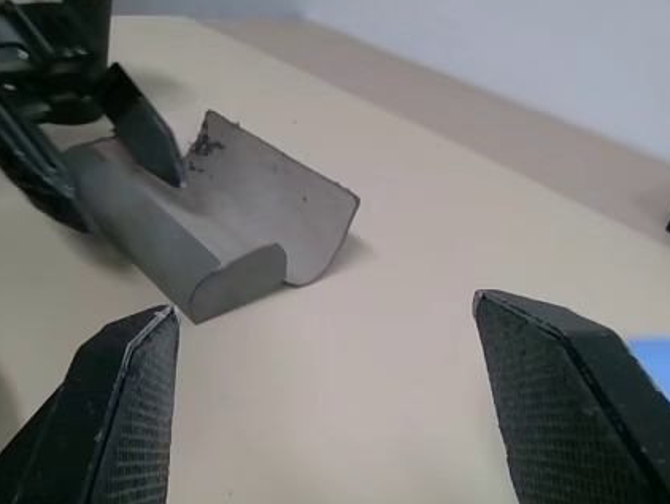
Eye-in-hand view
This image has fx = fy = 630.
Please tell me whether pixel 283,317 or pixel 594,194 is farther from the camera. Return JSON.
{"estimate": "pixel 594,194"}
Tell me the distance from the viewpoint to pixel 134,174. (Unit: inches) Roughly is fine. Return JSON.
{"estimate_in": 14}
I'm trying to tell which is farther from the camera, pixel 539,380 or pixel 210,312. Return JSON.
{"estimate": "pixel 210,312"}
Tell which is farther away: pixel 116,69 or pixel 551,390. Return JSON.
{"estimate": "pixel 116,69"}
